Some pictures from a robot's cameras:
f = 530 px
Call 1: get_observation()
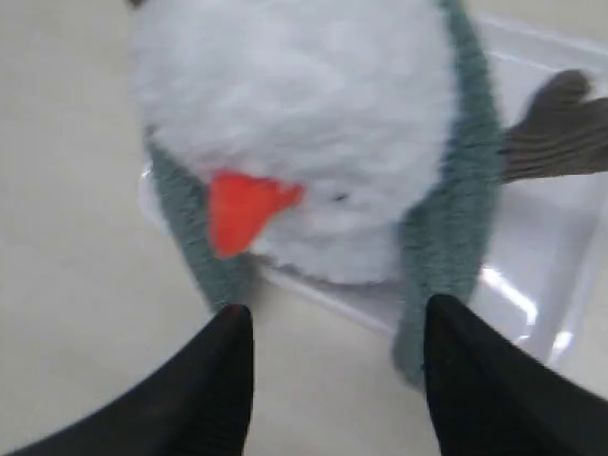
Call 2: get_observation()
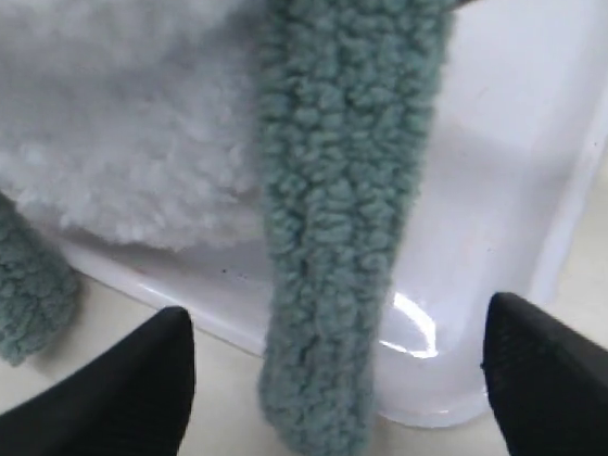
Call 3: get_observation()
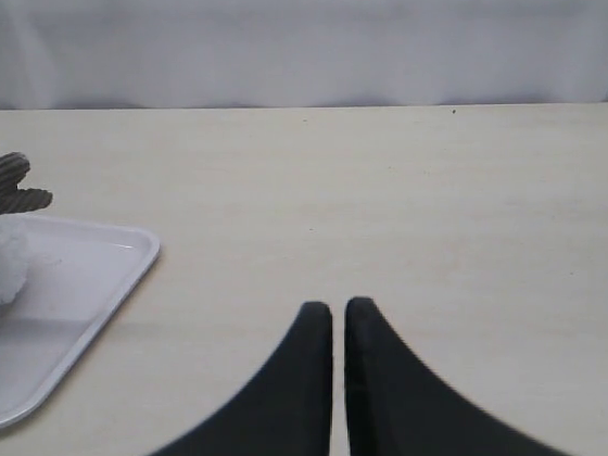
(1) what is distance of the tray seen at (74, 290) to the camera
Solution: 0.405 m
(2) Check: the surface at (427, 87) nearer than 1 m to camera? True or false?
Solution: true
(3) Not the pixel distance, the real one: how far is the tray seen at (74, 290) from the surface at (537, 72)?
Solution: 0.588 m
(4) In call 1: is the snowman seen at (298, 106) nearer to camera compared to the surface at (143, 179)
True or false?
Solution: true
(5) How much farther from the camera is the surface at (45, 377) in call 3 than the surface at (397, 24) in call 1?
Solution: 0.211 m
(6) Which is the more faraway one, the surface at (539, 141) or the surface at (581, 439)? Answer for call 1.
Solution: the surface at (539, 141)
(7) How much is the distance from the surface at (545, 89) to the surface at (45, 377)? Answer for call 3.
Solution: 0.642 m
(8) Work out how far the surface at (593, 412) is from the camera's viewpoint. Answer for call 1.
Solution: 0.069 m
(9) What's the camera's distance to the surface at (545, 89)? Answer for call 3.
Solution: 0.683 m
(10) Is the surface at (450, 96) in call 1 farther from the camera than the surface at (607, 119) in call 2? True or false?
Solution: false
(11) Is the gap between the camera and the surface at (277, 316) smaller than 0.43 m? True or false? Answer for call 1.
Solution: true
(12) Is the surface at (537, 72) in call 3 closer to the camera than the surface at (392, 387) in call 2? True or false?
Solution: false
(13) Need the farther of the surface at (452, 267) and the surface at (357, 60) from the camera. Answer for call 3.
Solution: the surface at (357, 60)
